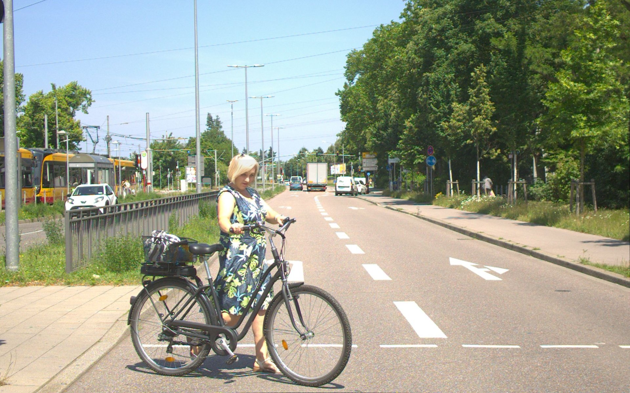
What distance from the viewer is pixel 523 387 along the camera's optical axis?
8130mm

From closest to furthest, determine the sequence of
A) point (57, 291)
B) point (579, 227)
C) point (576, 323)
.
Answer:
1. point (576, 323)
2. point (57, 291)
3. point (579, 227)

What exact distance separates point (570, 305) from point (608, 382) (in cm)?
499

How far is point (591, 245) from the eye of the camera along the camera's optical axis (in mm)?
22780

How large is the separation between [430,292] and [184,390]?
720 centimetres

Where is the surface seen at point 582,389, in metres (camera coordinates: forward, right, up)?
(8.13, 1.95, -1.42)

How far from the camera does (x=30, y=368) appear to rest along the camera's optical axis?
848 cm

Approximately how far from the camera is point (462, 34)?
59.7 metres

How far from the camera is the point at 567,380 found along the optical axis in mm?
8522

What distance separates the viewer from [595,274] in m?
17.6

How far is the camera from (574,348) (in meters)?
10.0

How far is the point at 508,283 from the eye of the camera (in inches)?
639

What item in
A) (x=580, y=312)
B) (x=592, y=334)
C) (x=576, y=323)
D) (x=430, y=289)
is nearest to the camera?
(x=592, y=334)

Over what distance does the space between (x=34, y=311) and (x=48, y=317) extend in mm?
388

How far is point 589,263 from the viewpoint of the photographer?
18.4 m

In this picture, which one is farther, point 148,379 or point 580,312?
point 580,312

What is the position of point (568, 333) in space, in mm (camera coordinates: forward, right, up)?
(10948, 2492, -1368)

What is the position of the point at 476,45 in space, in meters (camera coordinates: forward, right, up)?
(58.79, 8.55, 7.68)

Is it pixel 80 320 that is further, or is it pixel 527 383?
pixel 80 320

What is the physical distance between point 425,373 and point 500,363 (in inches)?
32.6

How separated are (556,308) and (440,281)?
3.56m

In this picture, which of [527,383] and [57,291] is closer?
[527,383]

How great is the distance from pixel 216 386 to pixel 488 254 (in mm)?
14827
